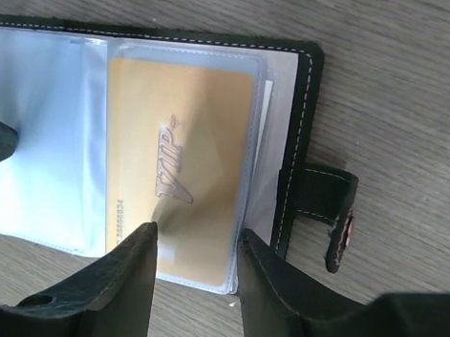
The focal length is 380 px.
Prompt: What forward distance along the approach axis separates the fingertips from the yellowish-orange card marked VIP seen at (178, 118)? In mm, please.
Response: 25 millimetres

Prompt: How far left/right must the TCP travel to sit in line with the card holder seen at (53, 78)? In mm, please.
Response: Left 58 millimetres

Prompt: Still short of the card holder after the jaws advance 30 millimetres straight ahead? Answer yes or no.
Response: Yes

Prompt: How far left/right must the TCP travel to sit in line with the yellowish-orange card marked VIP? In mm, please.
Response: Left 6 millimetres

